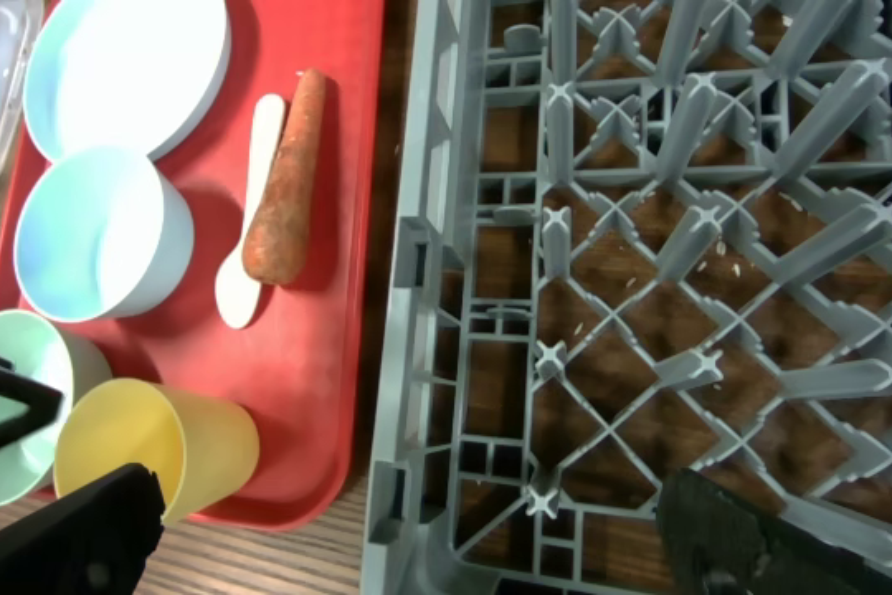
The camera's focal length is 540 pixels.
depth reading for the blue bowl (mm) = 383
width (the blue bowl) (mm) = 117
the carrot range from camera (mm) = 317
